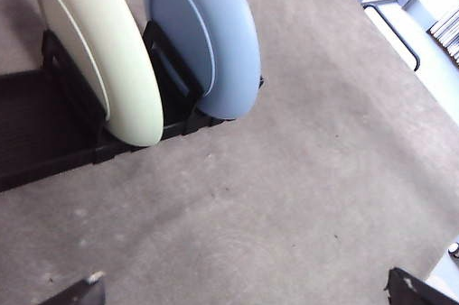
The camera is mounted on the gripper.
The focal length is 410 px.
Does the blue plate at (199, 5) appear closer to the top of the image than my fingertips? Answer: yes
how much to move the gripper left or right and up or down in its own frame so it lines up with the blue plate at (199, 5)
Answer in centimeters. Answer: left: 4.4 / up: 9.3
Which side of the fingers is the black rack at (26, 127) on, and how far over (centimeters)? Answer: left: 22.0
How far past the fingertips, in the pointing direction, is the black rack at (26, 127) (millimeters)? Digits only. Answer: 299
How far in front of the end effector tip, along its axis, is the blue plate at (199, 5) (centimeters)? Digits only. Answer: 29.8
